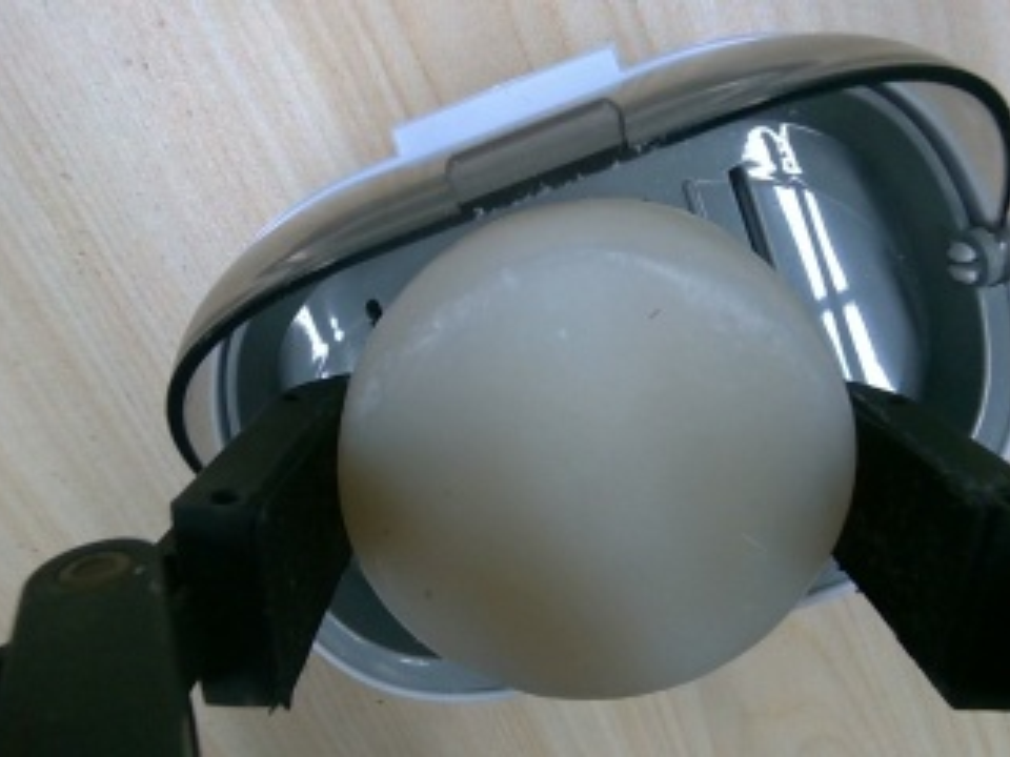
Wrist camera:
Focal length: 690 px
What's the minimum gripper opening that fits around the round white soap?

6.1 centimetres

